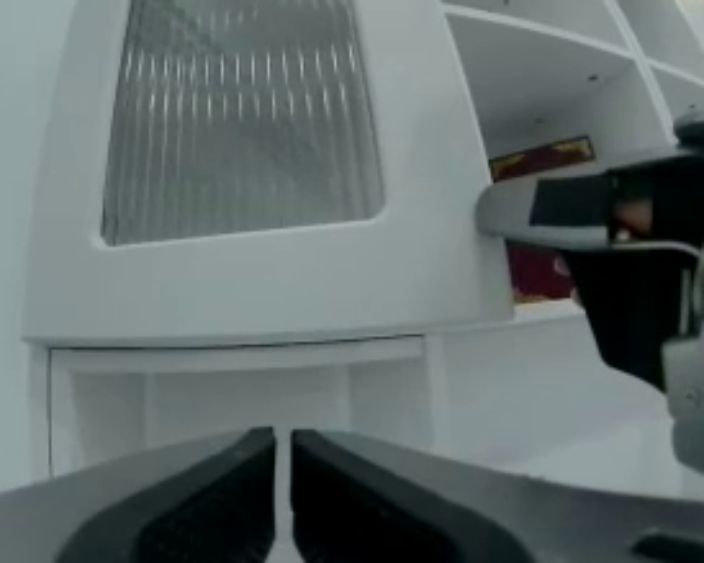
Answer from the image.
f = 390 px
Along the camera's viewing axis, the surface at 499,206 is 17.7 cm out.
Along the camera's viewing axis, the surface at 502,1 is 68.4 cm out.
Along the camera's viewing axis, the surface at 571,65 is 47.1 cm out.
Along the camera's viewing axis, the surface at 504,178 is 56.1 cm out.
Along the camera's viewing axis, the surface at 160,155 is 24.3 cm out.
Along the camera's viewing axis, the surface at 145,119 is 24.4 cm out.
